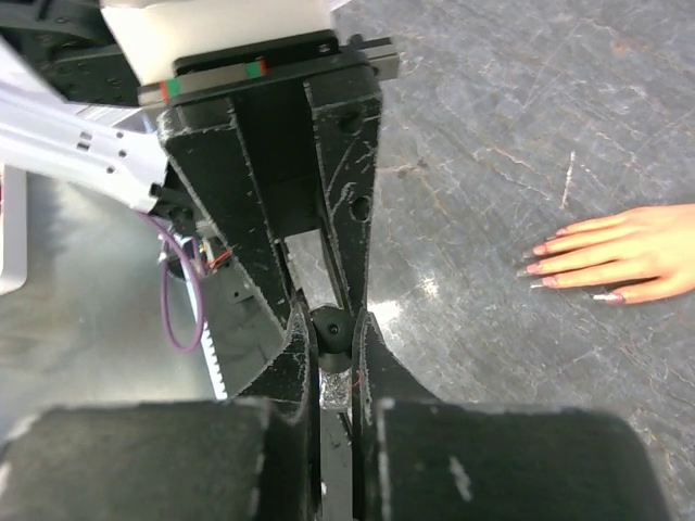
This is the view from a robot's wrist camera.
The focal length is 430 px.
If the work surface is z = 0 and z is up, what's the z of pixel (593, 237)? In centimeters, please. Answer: Around 2.1 cm
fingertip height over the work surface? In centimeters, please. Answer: Around 30.6 cm
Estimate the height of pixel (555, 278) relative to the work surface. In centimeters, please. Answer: Around 2.1 cm
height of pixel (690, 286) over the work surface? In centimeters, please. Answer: Around 2.1 cm
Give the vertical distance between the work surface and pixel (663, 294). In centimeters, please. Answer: Around 1.8 cm
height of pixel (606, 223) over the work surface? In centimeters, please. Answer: Around 1.8 cm
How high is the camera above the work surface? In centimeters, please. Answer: Around 45.0 cm
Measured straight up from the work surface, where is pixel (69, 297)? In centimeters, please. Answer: Around 0.0 cm
